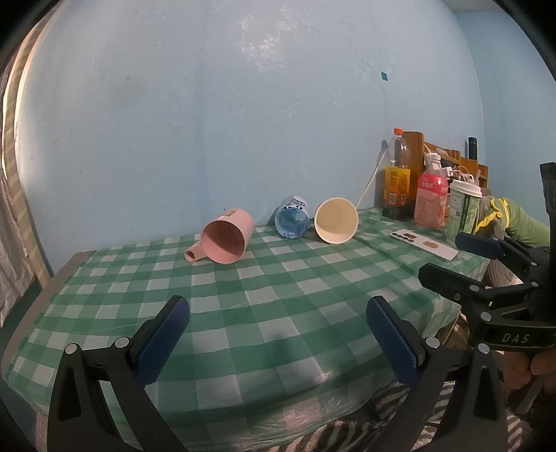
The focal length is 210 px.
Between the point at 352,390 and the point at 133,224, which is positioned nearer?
the point at 352,390

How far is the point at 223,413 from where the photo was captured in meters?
0.115

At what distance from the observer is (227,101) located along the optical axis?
0.400 meters

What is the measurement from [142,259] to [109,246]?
0.154 meters

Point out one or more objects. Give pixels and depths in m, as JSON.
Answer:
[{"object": "blue patterned cup", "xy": [292, 222], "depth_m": 0.429}, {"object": "cream paper cup", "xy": [336, 220], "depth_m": 0.429}, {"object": "pink mug", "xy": [226, 241], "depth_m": 0.382}, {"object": "green checked table", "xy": [263, 296], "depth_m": 0.257}]

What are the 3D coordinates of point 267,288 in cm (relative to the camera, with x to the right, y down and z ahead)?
(-1.2, 7.1, 27.1)

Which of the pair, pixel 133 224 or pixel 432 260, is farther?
pixel 133 224

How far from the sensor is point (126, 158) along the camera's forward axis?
35.7cm

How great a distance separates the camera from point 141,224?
41.4 cm

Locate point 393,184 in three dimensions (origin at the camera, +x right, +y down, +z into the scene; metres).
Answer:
(0.353, -0.151, 0.567)

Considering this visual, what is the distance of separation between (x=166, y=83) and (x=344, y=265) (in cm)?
51.5

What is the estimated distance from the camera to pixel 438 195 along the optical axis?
42.0cm

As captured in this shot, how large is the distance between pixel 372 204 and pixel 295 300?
522mm

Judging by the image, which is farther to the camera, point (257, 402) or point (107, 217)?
point (107, 217)

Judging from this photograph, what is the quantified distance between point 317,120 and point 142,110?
16.78 inches

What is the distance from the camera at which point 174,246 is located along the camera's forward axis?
0.400m

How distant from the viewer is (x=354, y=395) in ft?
0.522

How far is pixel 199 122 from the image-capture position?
1.297 feet
